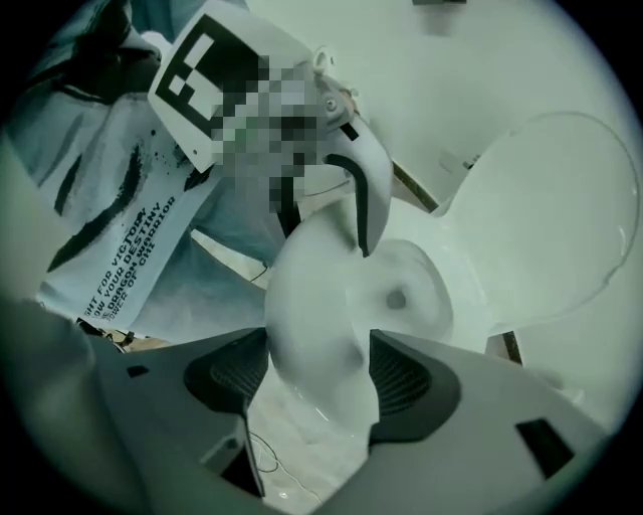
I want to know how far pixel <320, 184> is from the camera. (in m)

Approximately 1.042 m.

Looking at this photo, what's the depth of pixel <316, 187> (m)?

About 1.039 m.

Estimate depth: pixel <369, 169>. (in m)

It's about 0.111 m away.

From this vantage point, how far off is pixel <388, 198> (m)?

Depth: 0.119 m.

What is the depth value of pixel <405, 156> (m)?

About 0.782 m.

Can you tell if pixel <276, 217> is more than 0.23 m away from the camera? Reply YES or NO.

NO

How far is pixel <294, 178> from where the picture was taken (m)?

Roughly 0.120 m.

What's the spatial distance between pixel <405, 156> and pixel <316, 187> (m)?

Approximately 0.627 m.

